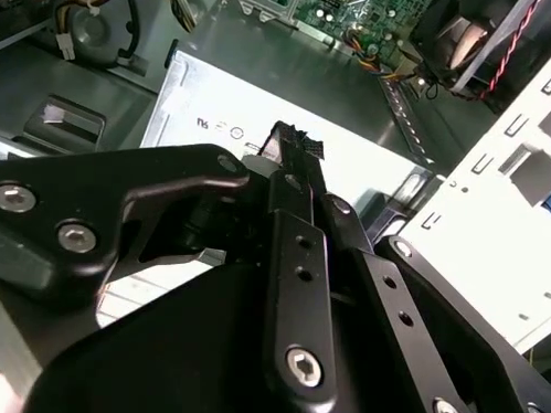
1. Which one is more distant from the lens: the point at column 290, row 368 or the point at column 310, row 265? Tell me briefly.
Probably the point at column 310, row 265.
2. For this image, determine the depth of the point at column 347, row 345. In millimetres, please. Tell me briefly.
It's about 83 mm away.
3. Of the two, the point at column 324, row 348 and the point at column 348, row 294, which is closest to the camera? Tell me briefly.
The point at column 324, row 348 sits closer.
